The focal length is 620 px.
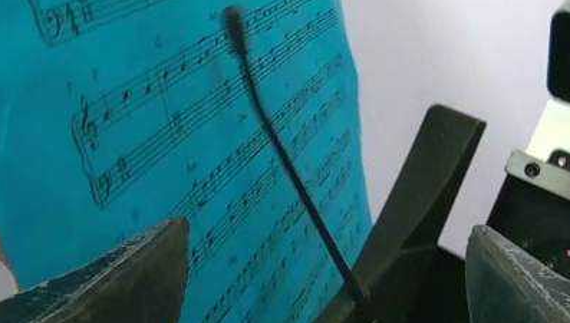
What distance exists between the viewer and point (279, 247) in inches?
7.67

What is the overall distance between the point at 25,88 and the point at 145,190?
3.8cm

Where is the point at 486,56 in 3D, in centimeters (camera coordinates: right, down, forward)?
(20.2, -10.5, 60.2)

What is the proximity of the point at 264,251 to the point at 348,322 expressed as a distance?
1.34 inches

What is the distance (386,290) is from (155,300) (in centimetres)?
9.8

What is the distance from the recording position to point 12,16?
4.52 inches

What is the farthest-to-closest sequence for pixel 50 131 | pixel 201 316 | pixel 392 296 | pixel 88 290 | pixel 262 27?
1. pixel 392 296
2. pixel 262 27
3. pixel 201 316
4. pixel 50 131
5. pixel 88 290

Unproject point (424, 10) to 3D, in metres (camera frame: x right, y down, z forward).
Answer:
(0.142, -0.153, 0.618)

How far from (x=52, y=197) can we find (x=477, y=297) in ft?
0.290

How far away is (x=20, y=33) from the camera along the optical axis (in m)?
0.116

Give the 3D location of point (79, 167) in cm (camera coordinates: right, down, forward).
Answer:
(-4.0, 0.1, 12.8)

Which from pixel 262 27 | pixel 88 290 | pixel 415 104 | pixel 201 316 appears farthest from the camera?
pixel 415 104

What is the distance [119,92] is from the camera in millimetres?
137

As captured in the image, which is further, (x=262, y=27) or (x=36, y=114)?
(x=262, y=27)

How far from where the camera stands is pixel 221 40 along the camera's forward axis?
6.65 inches

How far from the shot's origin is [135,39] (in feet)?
0.463

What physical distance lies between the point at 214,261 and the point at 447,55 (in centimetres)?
50.1

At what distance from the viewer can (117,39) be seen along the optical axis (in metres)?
0.136

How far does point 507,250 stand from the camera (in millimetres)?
117

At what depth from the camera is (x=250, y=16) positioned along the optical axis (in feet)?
0.593

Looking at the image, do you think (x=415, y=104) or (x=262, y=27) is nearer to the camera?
(x=262, y=27)

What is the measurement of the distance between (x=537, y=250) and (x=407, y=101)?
16.50 inches

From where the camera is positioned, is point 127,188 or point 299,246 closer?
point 127,188
